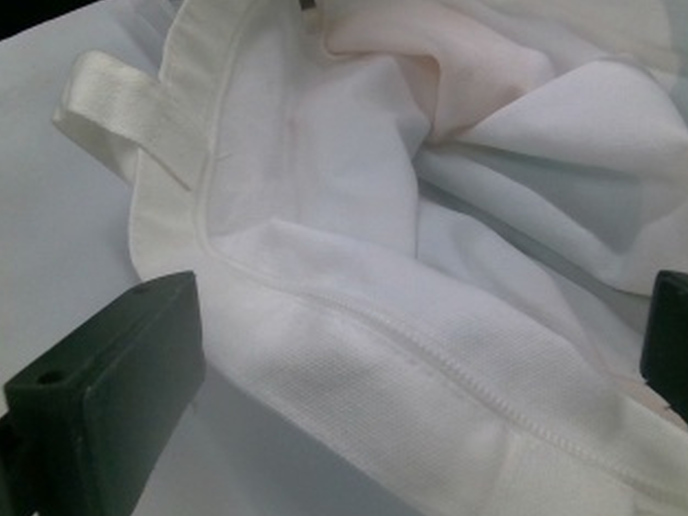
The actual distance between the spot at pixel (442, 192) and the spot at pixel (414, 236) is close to 7.7 centimeters.
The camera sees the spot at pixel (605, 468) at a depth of 8.4 centimeters.
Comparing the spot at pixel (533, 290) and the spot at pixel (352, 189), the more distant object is the spot at pixel (352, 189).
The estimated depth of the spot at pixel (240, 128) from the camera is 20.1 centimeters.
